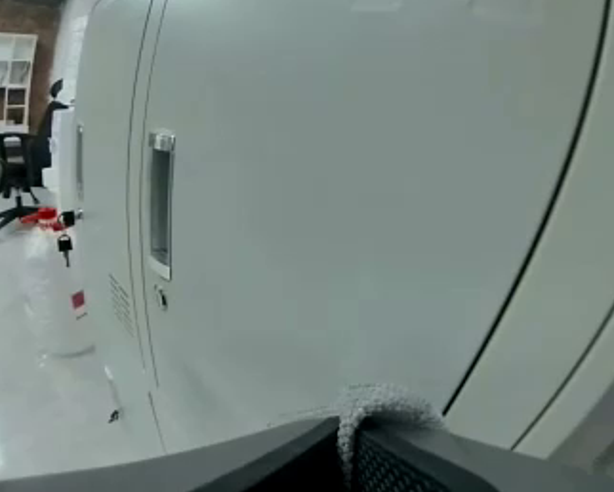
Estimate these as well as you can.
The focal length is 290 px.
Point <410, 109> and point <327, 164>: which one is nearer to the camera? Point <410, 109>
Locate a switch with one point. Switch not visible
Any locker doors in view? Yes
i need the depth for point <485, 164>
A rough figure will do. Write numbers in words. Eight centimetres
